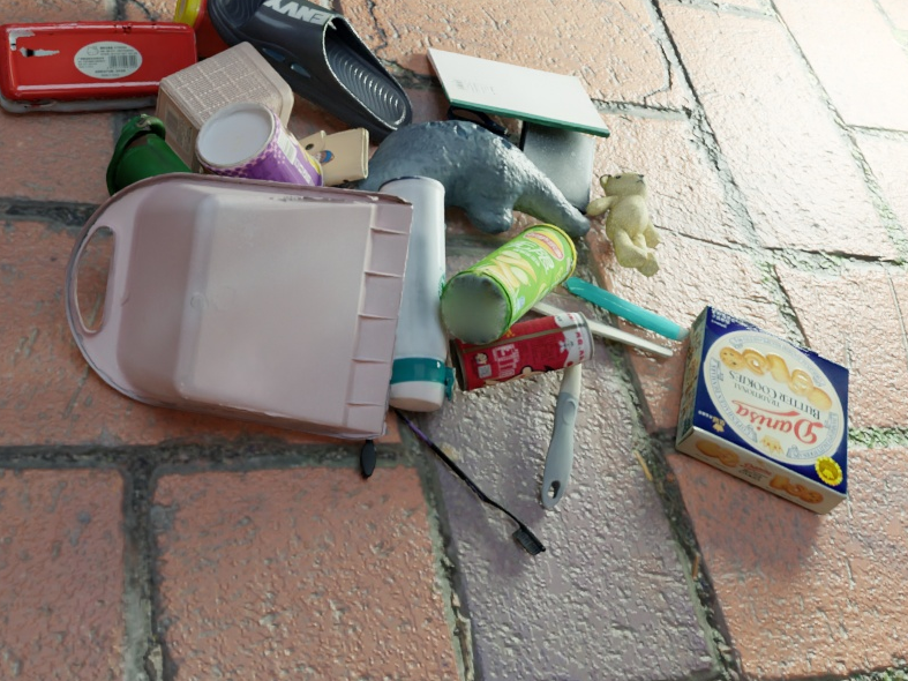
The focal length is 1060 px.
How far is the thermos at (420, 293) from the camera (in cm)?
102.0
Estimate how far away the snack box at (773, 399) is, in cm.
113.8
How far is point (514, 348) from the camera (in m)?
1.01
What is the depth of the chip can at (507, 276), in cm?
105.1
